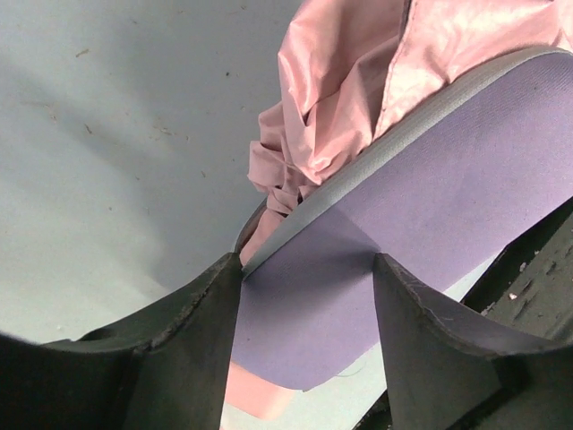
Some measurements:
Nearer to camera: the point at [560, 95], or the point at [16, 321]? Tell me briefly.
=> Closer: the point at [560, 95]
Can you tell how far the point at [125, 170] is from the camera? Tell me briefly.
=> I'd estimate 211 mm.
Depth estimate for the point at [170, 325], please. Tell me briefly.
=> Approximately 82 mm.
The point at [524, 112] or the point at [115, 145]: which one is farther away from the camera? Tell me briefly.
=> The point at [115, 145].
Where along the depth axis is the point at [519, 296], counting from the camera? Tell me briefly.
=> I'd say 214 mm.
dist the point at [524, 112] to the point at [115, 145]? Tell me briefly.
=> 190 mm
What's the distance between the point at [125, 170] and the point at [519, 296]? Tell me briefly.
=> roughly 232 mm
